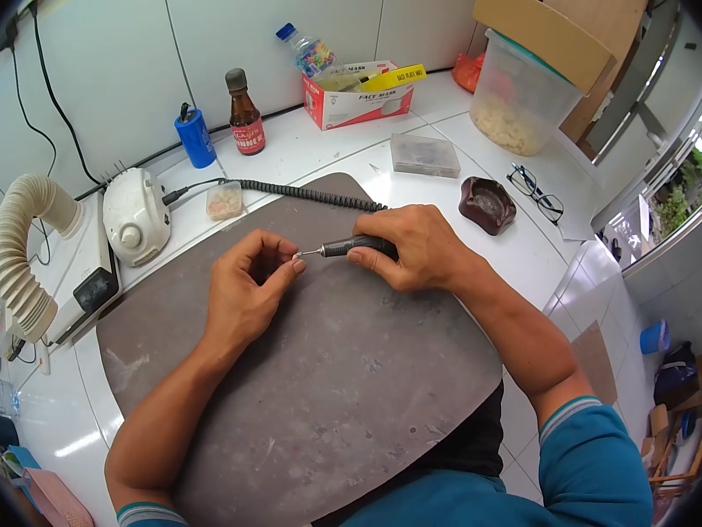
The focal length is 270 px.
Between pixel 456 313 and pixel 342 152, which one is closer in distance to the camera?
pixel 456 313

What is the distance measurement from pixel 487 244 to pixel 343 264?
0.23m

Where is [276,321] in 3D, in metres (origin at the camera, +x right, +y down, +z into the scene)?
(-0.090, 0.070, 0.314)

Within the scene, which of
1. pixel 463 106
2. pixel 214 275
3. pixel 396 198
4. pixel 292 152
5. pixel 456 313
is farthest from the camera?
pixel 463 106

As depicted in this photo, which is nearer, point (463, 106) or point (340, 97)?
point (340, 97)

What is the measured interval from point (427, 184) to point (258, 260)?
28.9cm

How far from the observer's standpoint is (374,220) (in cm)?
29.6

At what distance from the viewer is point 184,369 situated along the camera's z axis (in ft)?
0.73

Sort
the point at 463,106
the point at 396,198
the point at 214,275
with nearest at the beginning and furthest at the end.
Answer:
the point at 214,275
the point at 396,198
the point at 463,106

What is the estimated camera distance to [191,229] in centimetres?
36.0

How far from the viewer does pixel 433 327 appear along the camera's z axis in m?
0.32

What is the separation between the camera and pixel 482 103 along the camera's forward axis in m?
0.47

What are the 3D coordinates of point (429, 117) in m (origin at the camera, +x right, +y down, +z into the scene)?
(0.172, -0.315, 0.510)

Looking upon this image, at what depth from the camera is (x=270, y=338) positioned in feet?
1.00

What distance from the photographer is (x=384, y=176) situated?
41.7cm

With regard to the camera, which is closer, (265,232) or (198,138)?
(265,232)

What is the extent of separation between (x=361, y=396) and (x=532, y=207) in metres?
0.44

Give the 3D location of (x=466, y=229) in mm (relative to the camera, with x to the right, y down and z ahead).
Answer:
(179, -51, 391)

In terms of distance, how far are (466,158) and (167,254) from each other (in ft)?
1.80

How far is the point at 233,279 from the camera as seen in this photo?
250mm

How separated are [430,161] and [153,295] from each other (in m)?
0.49

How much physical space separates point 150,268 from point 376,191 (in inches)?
14.50

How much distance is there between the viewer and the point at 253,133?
1.260 ft
